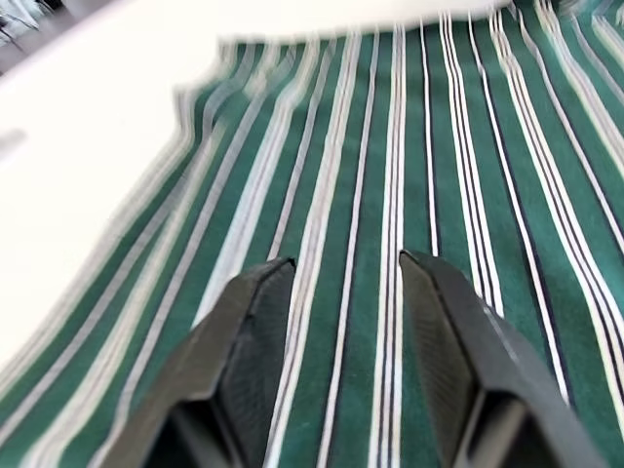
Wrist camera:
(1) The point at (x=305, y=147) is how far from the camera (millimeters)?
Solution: 254
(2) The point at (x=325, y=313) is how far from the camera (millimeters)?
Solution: 165
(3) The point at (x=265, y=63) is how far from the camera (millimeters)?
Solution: 350
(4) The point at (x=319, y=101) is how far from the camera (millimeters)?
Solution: 291
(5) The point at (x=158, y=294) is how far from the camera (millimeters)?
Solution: 191
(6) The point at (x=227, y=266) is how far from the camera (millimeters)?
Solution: 196
